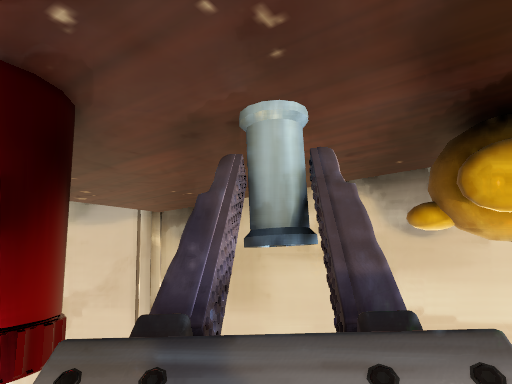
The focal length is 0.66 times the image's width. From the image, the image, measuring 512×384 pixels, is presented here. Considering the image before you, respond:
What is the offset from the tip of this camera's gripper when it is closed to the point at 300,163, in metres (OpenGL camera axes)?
(0.009, 0.000, 0.021)

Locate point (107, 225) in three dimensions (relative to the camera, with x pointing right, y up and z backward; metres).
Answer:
(-0.249, -0.056, -0.572)

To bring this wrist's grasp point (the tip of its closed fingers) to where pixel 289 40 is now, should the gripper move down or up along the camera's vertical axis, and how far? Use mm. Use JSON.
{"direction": "up", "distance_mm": 52}

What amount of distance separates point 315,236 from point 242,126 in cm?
5.9

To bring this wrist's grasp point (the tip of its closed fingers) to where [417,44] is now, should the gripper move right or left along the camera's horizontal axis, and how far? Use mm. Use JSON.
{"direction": "right", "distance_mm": 62}

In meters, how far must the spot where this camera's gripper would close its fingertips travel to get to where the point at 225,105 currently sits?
0.061

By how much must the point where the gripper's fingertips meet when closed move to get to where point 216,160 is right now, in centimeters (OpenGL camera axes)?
(-4.6, 1.6, -14.4)

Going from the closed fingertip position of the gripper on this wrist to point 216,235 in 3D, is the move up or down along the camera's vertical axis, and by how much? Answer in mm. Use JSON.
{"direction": "down", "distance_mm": 26}

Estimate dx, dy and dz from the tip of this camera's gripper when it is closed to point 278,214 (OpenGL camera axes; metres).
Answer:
(-0.001, -0.022, 0.030)

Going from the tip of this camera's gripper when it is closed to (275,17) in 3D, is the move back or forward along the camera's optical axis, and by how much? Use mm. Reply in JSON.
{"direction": "back", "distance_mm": 35}

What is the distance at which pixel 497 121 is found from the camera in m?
0.220

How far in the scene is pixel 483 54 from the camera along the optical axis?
16.4cm

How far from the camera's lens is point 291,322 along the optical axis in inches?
18.45

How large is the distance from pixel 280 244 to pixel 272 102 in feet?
0.193

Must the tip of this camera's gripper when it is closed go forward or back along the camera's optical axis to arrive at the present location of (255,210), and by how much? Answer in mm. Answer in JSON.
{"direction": "back", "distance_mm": 24}

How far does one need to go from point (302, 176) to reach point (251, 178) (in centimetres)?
2.2

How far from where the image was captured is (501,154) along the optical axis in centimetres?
19.4

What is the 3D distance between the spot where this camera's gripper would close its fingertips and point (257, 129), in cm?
2.7

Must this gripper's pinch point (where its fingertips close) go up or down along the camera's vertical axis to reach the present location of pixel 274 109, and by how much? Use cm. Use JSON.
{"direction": "up", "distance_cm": 2.2}

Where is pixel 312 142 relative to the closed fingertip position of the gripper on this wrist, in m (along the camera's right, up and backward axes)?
(0.035, 0.027, -0.108)
